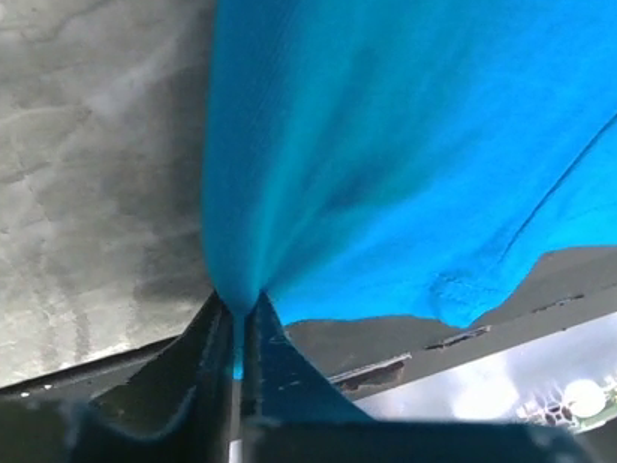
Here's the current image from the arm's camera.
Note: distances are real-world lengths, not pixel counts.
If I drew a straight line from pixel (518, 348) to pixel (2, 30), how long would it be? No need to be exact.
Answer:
Approximately 28cm
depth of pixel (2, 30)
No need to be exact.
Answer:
Approximately 7cm
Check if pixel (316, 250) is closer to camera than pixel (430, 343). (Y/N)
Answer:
Y
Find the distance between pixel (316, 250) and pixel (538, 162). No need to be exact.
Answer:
Approximately 5cm
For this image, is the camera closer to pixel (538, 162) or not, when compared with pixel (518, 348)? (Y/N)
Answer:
Y
